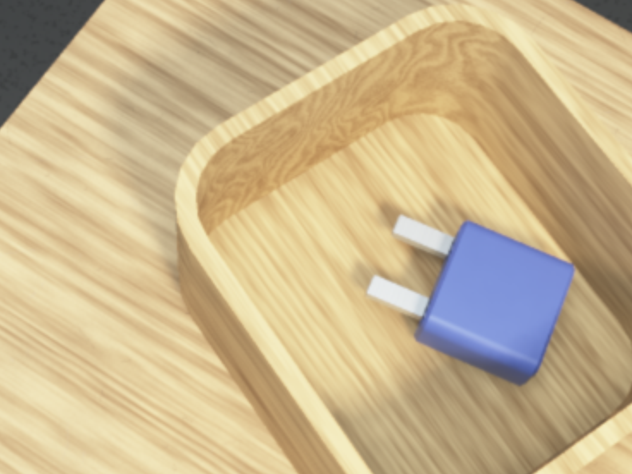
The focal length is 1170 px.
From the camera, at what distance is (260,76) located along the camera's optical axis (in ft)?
1.302

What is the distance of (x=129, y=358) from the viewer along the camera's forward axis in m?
0.358

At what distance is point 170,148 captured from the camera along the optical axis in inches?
15.13

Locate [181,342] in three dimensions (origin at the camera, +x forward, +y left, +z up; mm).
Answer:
(361, 42, -33)

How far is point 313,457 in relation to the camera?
12.39 inches

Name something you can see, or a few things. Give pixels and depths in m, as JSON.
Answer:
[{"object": "bin", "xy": [437, 164], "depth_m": 0.388}, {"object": "charger", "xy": [483, 297], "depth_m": 0.351}]

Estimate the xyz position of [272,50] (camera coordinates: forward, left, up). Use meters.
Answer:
(0.401, 0.015, 0.064)

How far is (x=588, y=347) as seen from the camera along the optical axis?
14.57 inches

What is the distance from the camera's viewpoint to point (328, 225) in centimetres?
37.6

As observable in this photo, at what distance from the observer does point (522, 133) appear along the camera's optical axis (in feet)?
1.188

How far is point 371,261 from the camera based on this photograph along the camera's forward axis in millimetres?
373
